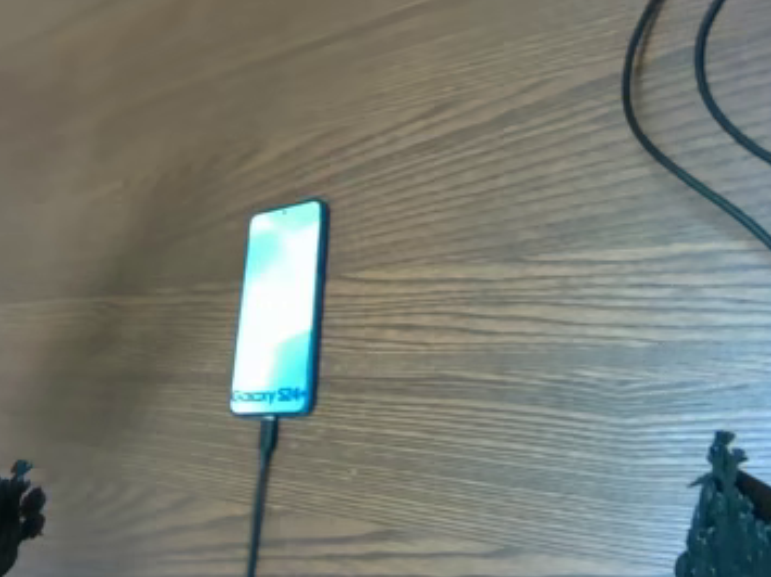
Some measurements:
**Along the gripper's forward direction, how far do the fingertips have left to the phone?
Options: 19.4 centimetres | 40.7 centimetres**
40.7 centimetres

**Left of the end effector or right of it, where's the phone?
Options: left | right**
left

